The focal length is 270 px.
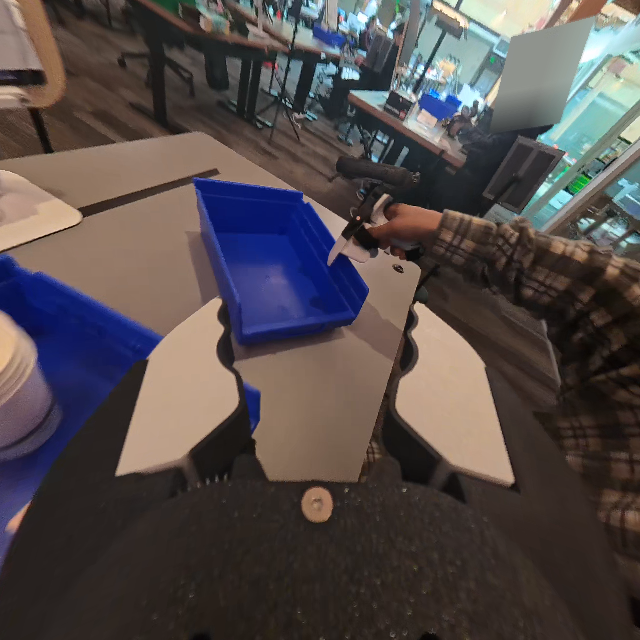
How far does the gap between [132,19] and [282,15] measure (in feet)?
6.409

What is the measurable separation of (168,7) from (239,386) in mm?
2667

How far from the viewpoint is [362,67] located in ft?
10.675

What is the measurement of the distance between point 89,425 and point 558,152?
6.208 ft

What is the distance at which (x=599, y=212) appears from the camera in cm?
325.5

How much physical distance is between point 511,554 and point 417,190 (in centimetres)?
206.2

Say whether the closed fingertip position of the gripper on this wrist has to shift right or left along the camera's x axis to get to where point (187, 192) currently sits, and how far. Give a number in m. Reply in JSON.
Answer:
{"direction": "left", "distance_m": 0.288}

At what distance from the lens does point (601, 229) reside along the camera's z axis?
10.696ft

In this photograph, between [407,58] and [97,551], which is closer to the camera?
[97,551]

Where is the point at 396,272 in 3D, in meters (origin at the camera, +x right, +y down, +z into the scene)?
(0.198, -0.124, 0.698)

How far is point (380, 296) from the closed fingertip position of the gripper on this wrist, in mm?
488

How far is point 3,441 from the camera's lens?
0.216 meters

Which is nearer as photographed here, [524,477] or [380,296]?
[524,477]

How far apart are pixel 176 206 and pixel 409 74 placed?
12.579 ft

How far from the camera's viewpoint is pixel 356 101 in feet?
4.874

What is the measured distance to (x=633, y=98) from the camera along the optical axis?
3.462 m

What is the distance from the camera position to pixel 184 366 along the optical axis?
0.274ft

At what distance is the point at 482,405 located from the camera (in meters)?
0.074

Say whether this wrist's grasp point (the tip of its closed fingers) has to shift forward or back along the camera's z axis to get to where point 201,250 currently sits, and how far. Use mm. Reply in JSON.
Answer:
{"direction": "forward", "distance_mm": 352}

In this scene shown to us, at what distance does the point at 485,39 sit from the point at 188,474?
6.291m

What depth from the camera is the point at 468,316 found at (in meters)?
2.137

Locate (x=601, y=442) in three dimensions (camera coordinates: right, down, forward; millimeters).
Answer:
(359, 156, 342)

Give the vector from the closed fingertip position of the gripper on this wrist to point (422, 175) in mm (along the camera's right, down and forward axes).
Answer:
(644, -899, 1546)

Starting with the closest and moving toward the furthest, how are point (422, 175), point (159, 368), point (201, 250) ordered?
point (159, 368)
point (201, 250)
point (422, 175)

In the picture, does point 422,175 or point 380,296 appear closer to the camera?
point 380,296

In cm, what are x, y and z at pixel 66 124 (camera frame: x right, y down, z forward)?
(-166.6, -128.9, 176.7)

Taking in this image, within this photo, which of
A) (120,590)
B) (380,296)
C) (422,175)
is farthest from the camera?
(422,175)
